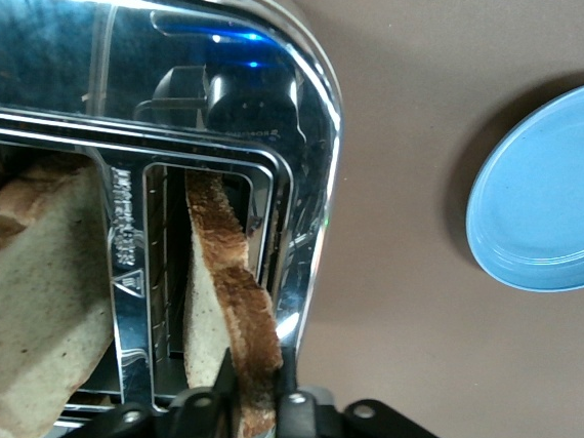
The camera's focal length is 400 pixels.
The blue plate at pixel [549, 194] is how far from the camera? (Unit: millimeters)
345 mm
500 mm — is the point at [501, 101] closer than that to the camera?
yes
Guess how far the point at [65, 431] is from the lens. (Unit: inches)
8.1 in
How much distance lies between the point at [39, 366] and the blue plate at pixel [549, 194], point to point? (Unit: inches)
15.1 in
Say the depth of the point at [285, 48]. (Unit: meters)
0.113 m
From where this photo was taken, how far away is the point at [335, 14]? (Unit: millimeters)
273 mm
